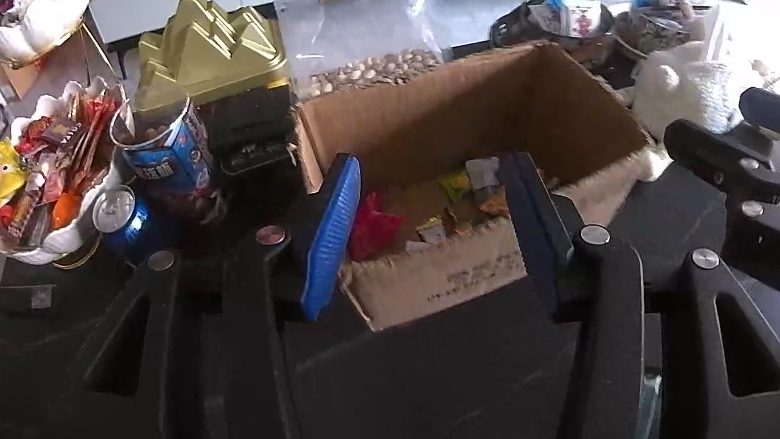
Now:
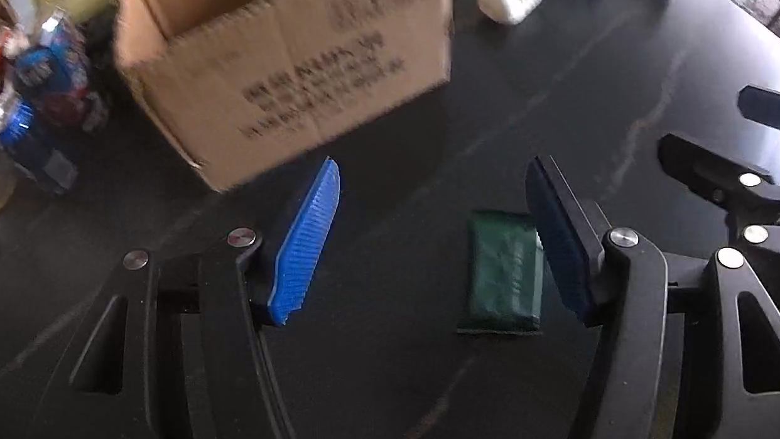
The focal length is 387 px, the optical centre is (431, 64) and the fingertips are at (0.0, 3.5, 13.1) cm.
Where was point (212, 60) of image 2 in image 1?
[435, 261]
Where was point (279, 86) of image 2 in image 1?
[477, 269]
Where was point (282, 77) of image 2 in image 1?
[484, 264]
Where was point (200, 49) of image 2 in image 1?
[429, 257]
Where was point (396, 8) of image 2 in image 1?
[595, 204]
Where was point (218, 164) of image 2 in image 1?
[388, 316]
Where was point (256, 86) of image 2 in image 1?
[460, 272]
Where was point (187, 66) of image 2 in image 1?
[409, 267]
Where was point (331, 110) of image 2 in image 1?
[504, 275]
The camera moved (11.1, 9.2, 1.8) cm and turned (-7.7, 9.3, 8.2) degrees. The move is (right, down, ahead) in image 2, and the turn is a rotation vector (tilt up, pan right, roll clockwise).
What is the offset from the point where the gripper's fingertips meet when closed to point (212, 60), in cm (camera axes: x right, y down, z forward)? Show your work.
Same point in image 1: (435, 261)
Lens distortion: too large to triangulate
Depth ≈ 20.2 cm
Right of the camera ≈ -13.0 cm
Down from the camera ≈ -0.2 cm
Offset = (right, down, depth) - fingertips = (-13.0, -0.2, 20.2) - (0.0, 3.5, 13.1) = (-13.0, -3.7, 7.1) cm
Would the fingertips close on that exact spot? no
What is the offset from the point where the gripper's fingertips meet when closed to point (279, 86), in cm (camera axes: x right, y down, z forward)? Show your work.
Same point in image 1: (477, 269)
Lens distortion: too large to triangulate
Depth ≈ 24.5 cm
Right of the camera ≈ -10.2 cm
Down from the camera ≈ 1.5 cm
Offset = (right, down, depth) - fingertips = (-10.2, 1.5, 24.5) - (0.0, 3.5, 13.1) = (-10.2, -2.0, 11.4) cm
Would the fingertips close on that exact spot? no
